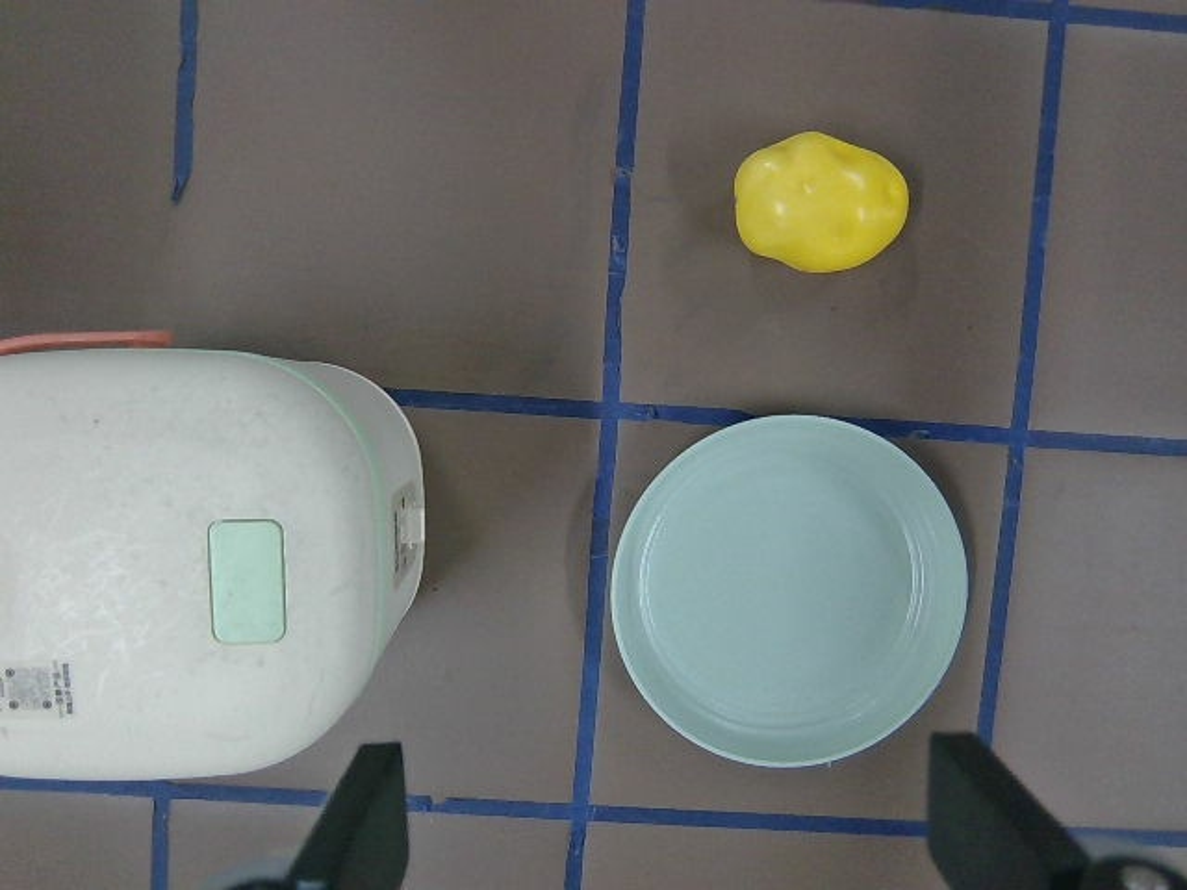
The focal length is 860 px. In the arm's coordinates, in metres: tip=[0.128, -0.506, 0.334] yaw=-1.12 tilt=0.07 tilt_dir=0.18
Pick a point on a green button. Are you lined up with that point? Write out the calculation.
Green button: at (245, 546)
Where the gripper would land: (609, 530)
Offset right in the image: about -0.135 m
Offset up in the image: about 0.021 m
Image right, in the arm's axes = (cos(yaw), sin(yaw)) = (cos(-1.12), sin(-1.12)) = (0.436, -0.900)
Image up, in the arm's axes = (-sin(yaw), cos(yaw)) = (0.900, 0.436)
Move = offset right * image right + offset up * image up = -0.135 * (0.436, -0.900) + 0.021 * (0.900, 0.436) = (-0.040, 0.131) m
Target = tip + move = (0.128, -0.506) + (-0.040, 0.131) = (0.088, -0.375) m
Length of the move = sqrt((-0.040)^2 + 0.131^2) = 0.137 m
Lined up (within 0.02 m)? 0.137 >= 0.02, so no
